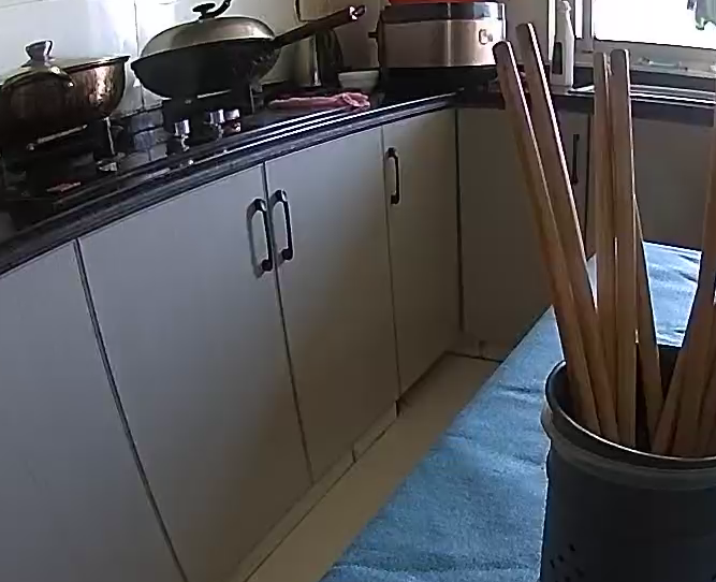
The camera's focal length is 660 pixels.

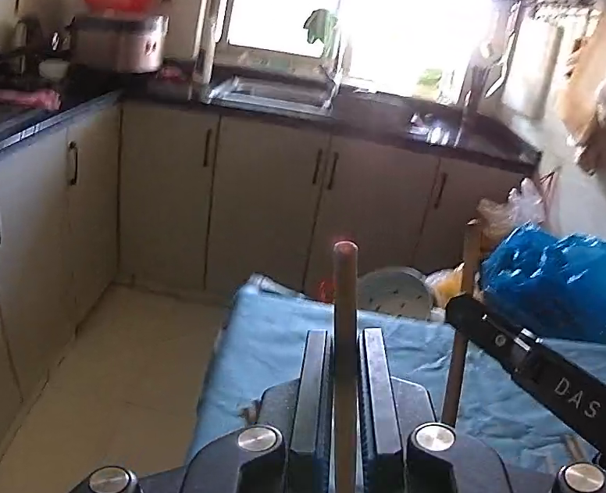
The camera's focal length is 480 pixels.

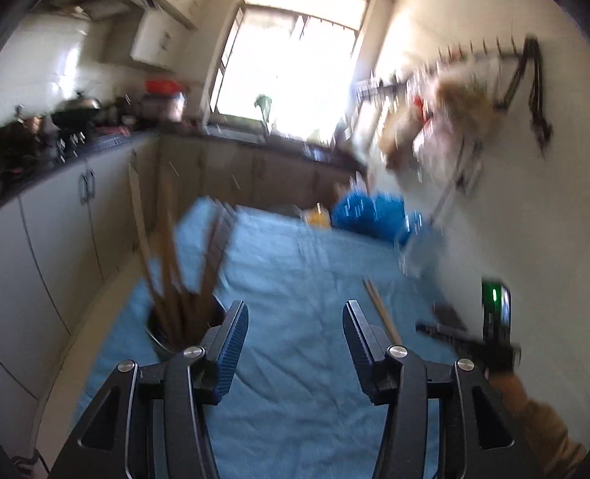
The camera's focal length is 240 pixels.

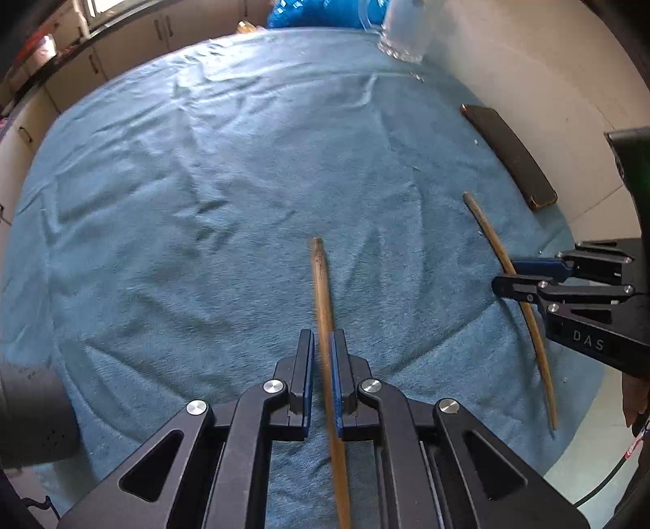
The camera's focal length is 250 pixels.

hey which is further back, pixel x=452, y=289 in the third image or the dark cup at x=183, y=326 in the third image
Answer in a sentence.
Looking at pixel x=452, y=289 in the third image and the dark cup at x=183, y=326 in the third image, the one further back is pixel x=452, y=289 in the third image.
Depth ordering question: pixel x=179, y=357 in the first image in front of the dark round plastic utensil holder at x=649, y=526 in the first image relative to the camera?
no
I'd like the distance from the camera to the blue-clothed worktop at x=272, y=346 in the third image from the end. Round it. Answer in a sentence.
Relative to the camera, the blue-clothed worktop at x=272, y=346 in the third image from the end sits at a depth of 60 centimetres.
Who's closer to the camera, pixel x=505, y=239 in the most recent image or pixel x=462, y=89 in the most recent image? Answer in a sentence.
Looking at pixel x=505, y=239 in the most recent image and pixel x=462, y=89 in the most recent image, the camera sits closer to pixel x=505, y=239 in the most recent image.
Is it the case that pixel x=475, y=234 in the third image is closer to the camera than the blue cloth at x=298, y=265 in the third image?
no
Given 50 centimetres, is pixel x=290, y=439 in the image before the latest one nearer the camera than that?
yes
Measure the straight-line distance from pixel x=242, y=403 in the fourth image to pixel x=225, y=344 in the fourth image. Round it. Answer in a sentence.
Pixel x=242, y=403 in the fourth image and pixel x=225, y=344 in the fourth image sit about 7 centimetres from each other.
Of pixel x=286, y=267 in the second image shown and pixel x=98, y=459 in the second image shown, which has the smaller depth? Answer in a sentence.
Measured from the camera, the closer of pixel x=286, y=267 in the second image shown and pixel x=98, y=459 in the second image shown is pixel x=98, y=459 in the second image shown.
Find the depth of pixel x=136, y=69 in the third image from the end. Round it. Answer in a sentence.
The picture puts pixel x=136, y=69 in the third image from the end at a depth of 144 centimetres.
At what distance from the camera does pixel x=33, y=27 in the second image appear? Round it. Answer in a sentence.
In camera coordinates, pixel x=33, y=27 in the second image has a depth of 140 centimetres.
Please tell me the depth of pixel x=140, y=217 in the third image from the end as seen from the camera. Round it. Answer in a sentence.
By my estimate, pixel x=140, y=217 in the third image from the end is 170 centimetres from the camera.
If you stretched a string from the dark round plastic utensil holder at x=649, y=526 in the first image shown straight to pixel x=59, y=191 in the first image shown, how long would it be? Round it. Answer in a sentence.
The direct distance between the dark round plastic utensil holder at x=649, y=526 in the first image shown and pixel x=59, y=191 in the first image shown works out to 93 centimetres.
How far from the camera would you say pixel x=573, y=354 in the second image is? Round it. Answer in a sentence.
Looking through the camera, pixel x=573, y=354 in the second image is about 67 centimetres away.
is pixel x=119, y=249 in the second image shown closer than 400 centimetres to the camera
yes
